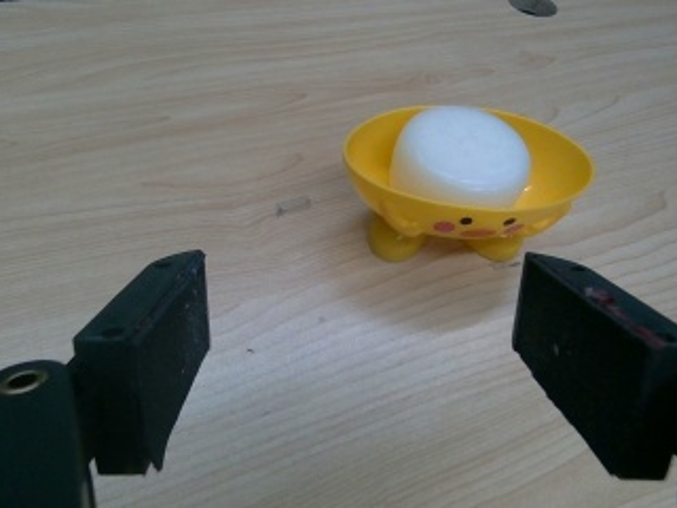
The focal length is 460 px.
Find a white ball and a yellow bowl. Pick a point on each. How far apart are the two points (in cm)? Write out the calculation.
White ball: pixel (462, 153), depth ~ 21.4 cm
Yellow bowl: pixel (411, 216), depth ~ 21.5 cm
Gap across the image ~ 3.8 cm
Depth gap = 21.5 - 21.4 = 0.1 cm
Total distance = sqrt(gap across the image**2 + depth gap**2) = sqrt(3.8**2 + 0.1**2) = 3.8 cm
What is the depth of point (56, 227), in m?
0.246
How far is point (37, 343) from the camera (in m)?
0.208
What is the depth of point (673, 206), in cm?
30.1
